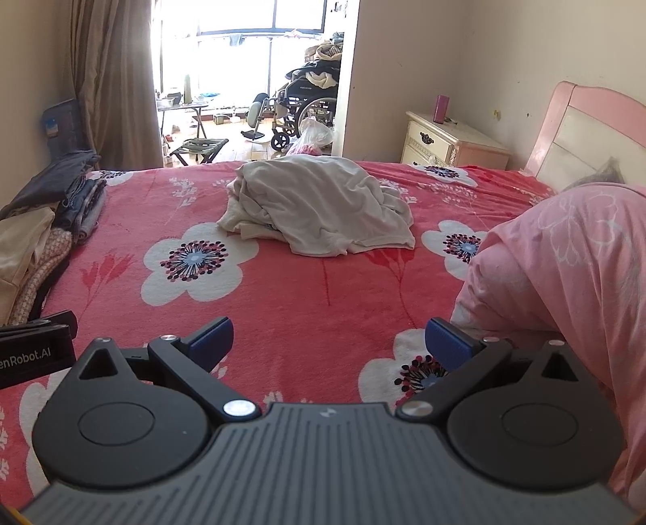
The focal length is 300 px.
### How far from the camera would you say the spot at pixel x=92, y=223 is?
Roughly 23.1 inches.

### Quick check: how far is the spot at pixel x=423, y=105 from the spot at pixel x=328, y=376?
Roughly 69.2 inches.

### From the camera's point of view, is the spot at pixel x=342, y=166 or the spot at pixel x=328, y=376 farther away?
The spot at pixel x=342, y=166.

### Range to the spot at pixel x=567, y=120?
Roughly 34.4 inches.

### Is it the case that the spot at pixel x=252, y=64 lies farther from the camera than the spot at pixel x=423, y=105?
Yep.

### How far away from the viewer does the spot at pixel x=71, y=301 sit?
Roughly 16.2 inches.

